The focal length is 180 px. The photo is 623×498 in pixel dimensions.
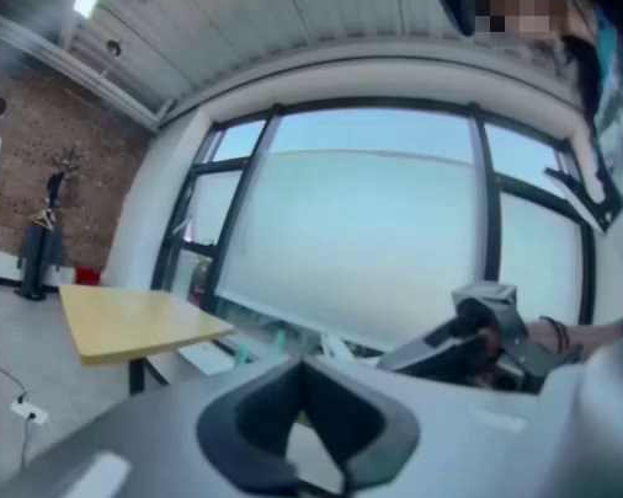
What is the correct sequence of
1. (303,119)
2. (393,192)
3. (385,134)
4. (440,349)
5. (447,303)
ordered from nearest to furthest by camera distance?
1. (440,349)
2. (447,303)
3. (393,192)
4. (385,134)
5. (303,119)

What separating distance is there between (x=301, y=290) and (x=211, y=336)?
2.147 feet

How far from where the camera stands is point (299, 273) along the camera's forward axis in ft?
4.039

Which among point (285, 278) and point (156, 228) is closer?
point (285, 278)

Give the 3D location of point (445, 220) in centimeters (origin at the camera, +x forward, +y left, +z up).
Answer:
(103.3, -83.1, 18.8)

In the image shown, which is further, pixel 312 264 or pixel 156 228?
pixel 156 228

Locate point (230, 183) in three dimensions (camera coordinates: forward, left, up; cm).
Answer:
(175.6, 80.9, 67.7)

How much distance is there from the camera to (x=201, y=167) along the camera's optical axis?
1.797 meters

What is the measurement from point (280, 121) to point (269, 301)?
172.7cm

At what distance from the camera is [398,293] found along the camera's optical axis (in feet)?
3.341

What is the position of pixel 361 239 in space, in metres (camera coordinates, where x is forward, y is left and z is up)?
(1.159, -0.314, 0.064)

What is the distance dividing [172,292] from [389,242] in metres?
2.233

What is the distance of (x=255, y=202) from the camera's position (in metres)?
1.510

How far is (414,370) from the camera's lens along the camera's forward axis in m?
0.133

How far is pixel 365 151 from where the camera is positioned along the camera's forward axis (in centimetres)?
131.2

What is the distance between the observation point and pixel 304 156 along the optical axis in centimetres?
145.9

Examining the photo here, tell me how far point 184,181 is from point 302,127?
1.444m

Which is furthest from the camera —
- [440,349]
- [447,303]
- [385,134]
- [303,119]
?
[303,119]

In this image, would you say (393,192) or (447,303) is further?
(393,192)

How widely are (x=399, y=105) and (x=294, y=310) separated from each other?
6.178 feet

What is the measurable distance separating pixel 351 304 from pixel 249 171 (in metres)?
1.319

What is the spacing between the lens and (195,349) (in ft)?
3.398

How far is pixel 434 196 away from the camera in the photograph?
108.9 centimetres
